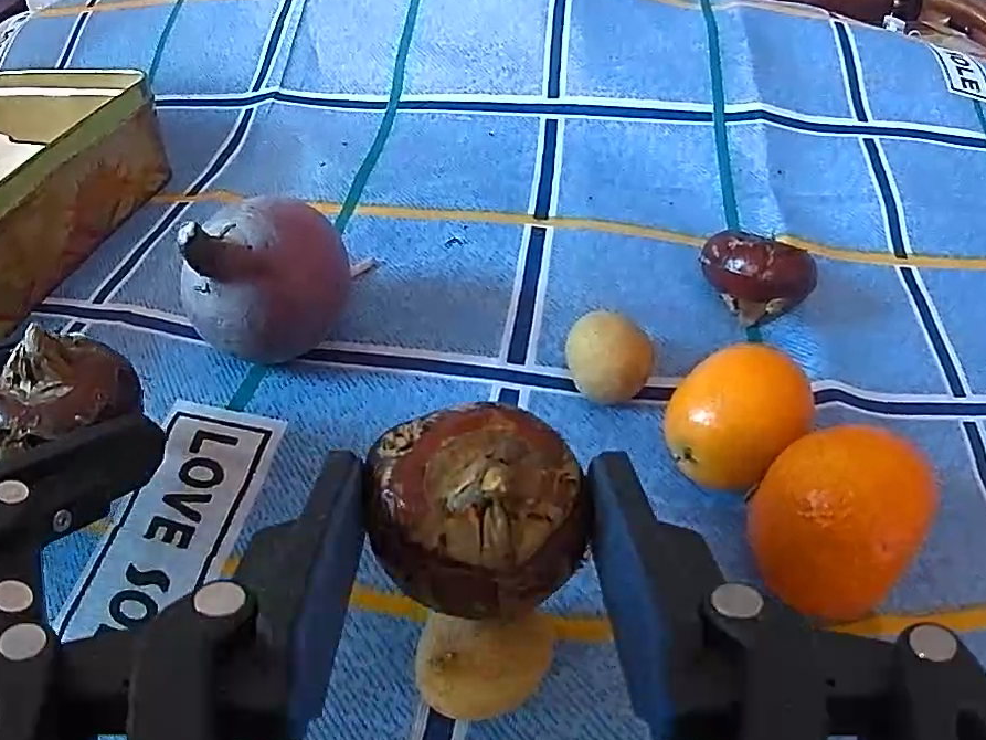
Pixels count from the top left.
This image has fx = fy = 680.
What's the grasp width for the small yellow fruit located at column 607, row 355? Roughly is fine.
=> Roughly 26 millimetres
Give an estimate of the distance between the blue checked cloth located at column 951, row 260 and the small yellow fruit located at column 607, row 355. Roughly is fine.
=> Roughly 172 millimetres
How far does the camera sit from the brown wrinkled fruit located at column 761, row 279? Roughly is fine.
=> Roughly 201 millimetres
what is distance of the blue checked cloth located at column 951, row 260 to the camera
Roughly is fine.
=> Roughly 230 millimetres
